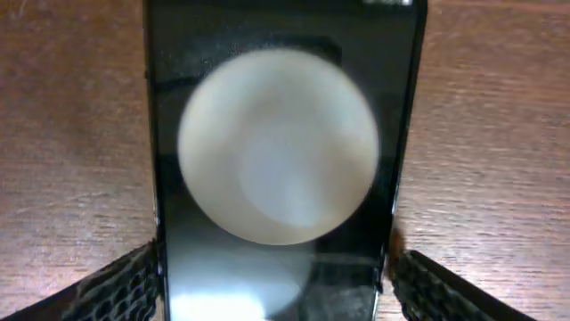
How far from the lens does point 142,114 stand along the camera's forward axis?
0.086m

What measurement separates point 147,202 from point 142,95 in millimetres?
34

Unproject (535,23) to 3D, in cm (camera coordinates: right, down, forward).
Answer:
(7.1, -3.9, 8.2)

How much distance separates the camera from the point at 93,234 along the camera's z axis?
0.315 feet

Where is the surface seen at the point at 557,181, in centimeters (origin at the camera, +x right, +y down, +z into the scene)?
(8.8, 0.7, 9.3)

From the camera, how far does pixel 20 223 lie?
95 millimetres

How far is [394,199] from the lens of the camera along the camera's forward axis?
0.093m

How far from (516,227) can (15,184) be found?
16.5 centimetres

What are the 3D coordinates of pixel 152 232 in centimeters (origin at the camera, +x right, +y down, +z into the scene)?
(-4.4, 2.4, 9.6)

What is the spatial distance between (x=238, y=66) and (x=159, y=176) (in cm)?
4.2

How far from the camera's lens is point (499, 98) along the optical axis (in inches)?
3.40

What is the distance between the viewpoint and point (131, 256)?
80 mm

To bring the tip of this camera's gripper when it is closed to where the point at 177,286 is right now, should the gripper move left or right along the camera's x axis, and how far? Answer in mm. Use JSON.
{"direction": "left", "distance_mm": 36}

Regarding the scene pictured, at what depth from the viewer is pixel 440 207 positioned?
0.094 meters

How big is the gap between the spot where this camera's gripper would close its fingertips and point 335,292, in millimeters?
23

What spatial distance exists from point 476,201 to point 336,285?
0.178 feet

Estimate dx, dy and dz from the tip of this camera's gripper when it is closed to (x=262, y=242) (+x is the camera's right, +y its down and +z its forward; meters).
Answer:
(-0.007, -0.007, 0.000)

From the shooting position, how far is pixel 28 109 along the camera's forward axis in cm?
8.6

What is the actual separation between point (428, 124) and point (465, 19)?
0.031m

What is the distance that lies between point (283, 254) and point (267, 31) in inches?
2.72

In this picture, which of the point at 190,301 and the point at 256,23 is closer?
the point at 256,23

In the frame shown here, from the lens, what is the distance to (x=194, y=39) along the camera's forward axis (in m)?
0.080
